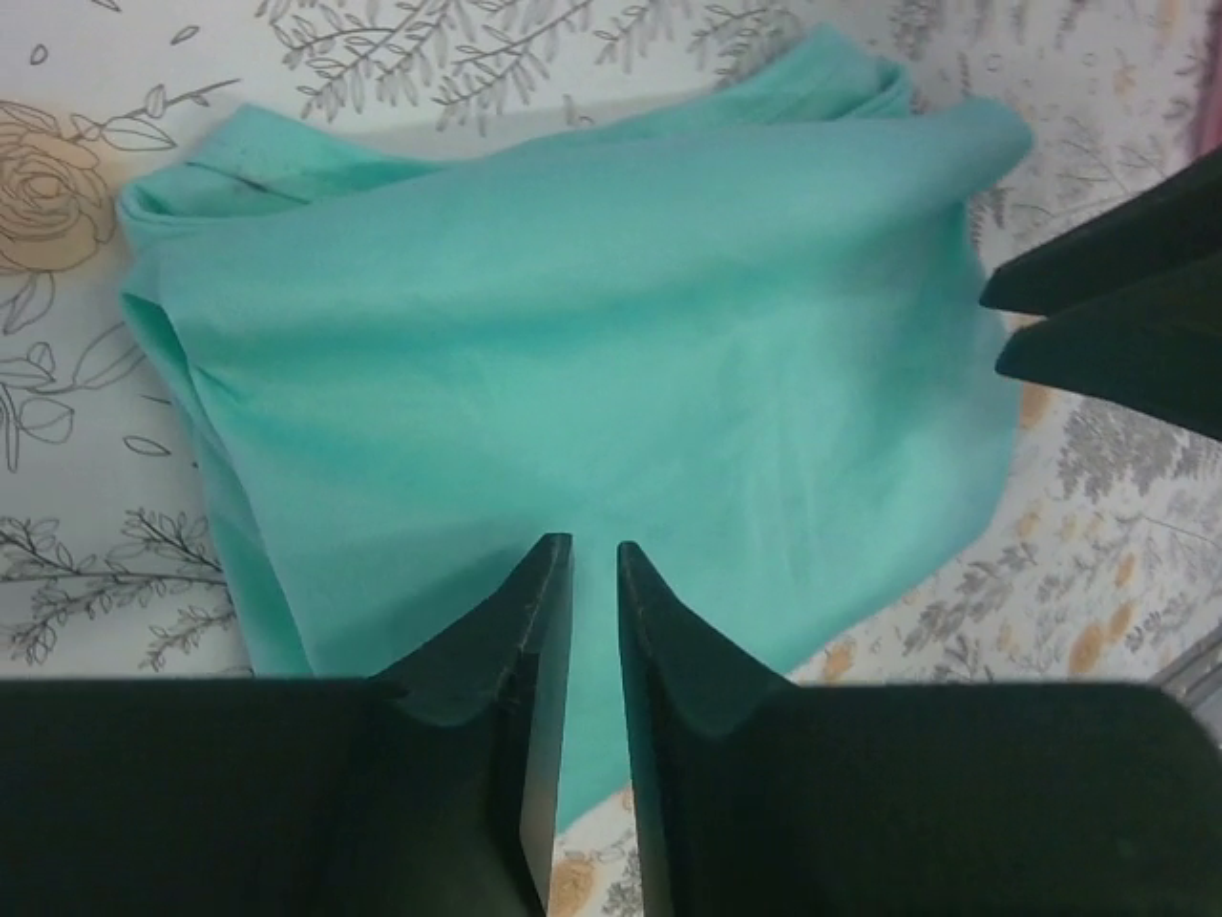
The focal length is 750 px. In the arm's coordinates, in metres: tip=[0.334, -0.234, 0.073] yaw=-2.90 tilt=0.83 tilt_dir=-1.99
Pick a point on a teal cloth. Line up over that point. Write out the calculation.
Teal cloth: pixel (684, 329)
Spot straight below the gripper: (526, 519)
Gap right in the picture ≈ 0.049 m
Gap up in the picture ≈ 0.040 m
Picture right, in the arm's axes = (cos(yaw), sin(yaw)) = (cos(-2.90), sin(-2.90)) = (-0.971, -0.239)
Picture up, in the arm's axes = (-sin(yaw), cos(yaw)) = (0.239, -0.971)
Move = gap right × picture right + gap up × picture up = 0.049 × (-0.971, -0.239) + 0.040 × (0.239, -0.971) = (-0.038, -0.051) m
Goal = tip + move = (0.334, -0.234) + (-0.038, -0.051) = (0.296, -0.285) m
Distance to move = √((-0.038)² + (-0.051)²) = 0.064 m
Lined up to begin with (within 0.02 m)? 0.064 ≥ 0.02, so no
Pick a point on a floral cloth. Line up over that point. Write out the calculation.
Floral cloth: pixel (1093, 581)
Spot straight below the gripper: (526, 519)
Gap right in the picture ≈ 0.384 m
Gap up in the picture ≈ -0.119 m
Picture right, in the arm's axes = (cos(yaw), sin(yaw)) = (cos(-2.90), sin(-2.90)) = (-0.971, -0.239)
Picture up, in the arm's axes = (-sin(yaw), cos(yaw)) = (0.239, -0.971)
Move = gap right × picture right + gap up × picture up = 0.384 × (-0.971, -0.239) + (-0.119) × (0.239, -0.971) = (-0.401, 0.024) m
Goal = tip + move = (0.334, -0.234) + (-0.401, 0.024) = (-0.067, -0.210) m
Distance to move = √((-0.401)² + 0.024²) = 0.402 m
Lined up to begin with (within 0.02 m)? 0.402 ≥ 0.02, so no
